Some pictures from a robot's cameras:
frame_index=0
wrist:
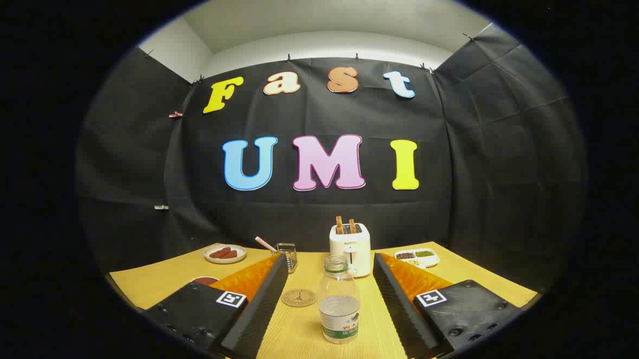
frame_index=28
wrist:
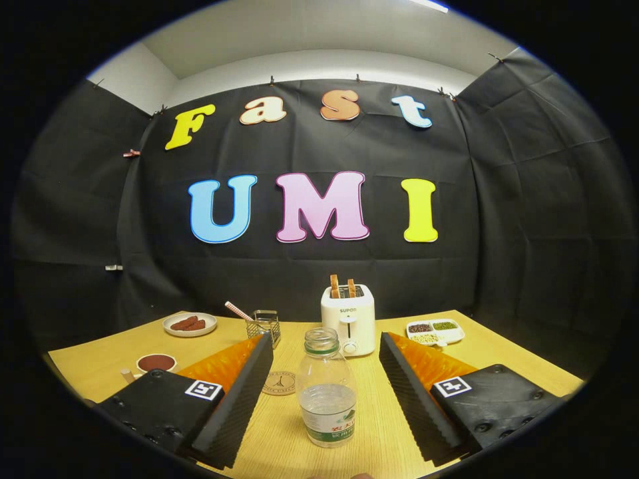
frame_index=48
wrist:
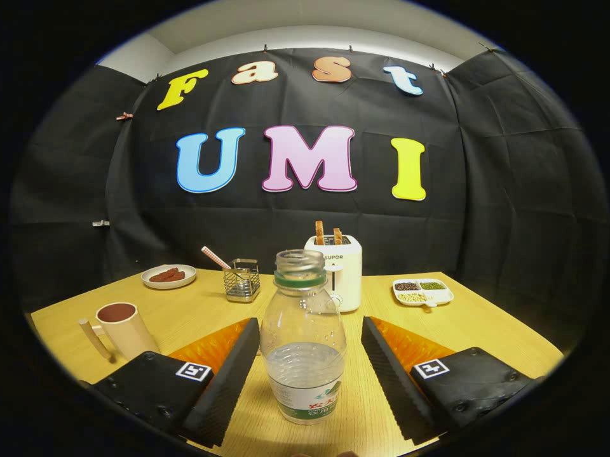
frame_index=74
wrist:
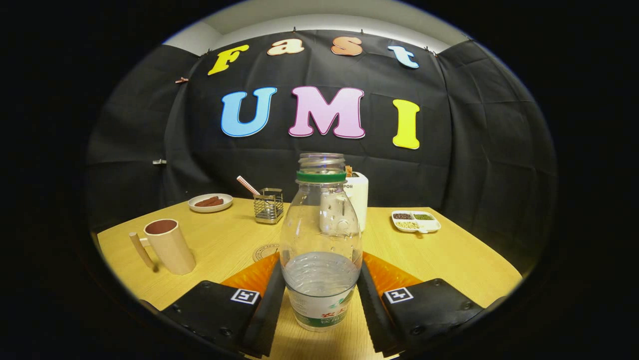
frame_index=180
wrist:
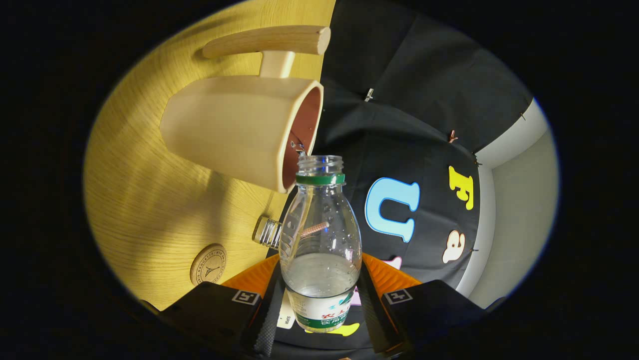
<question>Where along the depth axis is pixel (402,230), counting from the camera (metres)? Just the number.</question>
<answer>0.690</answer>
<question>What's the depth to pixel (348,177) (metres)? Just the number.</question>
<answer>0.758</answer>
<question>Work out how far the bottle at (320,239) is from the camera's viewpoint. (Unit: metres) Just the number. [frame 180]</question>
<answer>0.094</answer>
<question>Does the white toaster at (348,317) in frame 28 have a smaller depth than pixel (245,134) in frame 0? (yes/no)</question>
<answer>Yes.</answer>
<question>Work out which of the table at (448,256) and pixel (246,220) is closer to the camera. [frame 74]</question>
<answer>table at (448,256)</answer>
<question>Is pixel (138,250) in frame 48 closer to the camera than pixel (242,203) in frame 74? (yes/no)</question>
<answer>No.</answer>
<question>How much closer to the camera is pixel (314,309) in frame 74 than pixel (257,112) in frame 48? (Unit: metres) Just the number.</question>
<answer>0.640</answer>
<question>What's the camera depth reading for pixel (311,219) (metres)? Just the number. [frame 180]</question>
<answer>0.096</answer>
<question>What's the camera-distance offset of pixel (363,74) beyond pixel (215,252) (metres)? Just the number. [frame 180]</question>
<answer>0.456</answer>
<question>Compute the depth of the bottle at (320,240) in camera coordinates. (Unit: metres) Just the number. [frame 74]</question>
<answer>0.095</answer>
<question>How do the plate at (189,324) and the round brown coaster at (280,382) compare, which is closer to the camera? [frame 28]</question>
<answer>round brown coaster</answer>
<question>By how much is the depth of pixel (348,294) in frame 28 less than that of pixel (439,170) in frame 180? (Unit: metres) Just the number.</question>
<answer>0.340</answer>
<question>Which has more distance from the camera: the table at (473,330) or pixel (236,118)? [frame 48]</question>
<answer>pixel (236,118)</answer>
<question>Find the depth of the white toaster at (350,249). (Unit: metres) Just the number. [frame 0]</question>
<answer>0.456</answer>
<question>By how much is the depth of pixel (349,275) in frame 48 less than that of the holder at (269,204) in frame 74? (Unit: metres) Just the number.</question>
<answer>0.066</answer>
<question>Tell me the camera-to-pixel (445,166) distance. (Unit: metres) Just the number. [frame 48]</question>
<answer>0.729</answer>
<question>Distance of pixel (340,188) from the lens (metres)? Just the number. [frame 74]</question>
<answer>0.103</answer>
